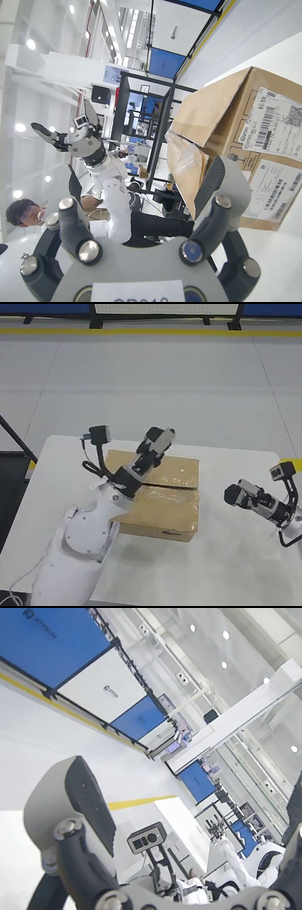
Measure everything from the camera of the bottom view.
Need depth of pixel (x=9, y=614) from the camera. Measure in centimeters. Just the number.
208
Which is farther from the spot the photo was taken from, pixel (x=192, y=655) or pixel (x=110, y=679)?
pixel (x=192, y=655)
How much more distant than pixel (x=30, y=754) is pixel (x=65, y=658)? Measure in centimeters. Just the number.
77
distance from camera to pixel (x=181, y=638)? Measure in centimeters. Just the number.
973
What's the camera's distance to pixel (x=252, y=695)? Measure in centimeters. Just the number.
763
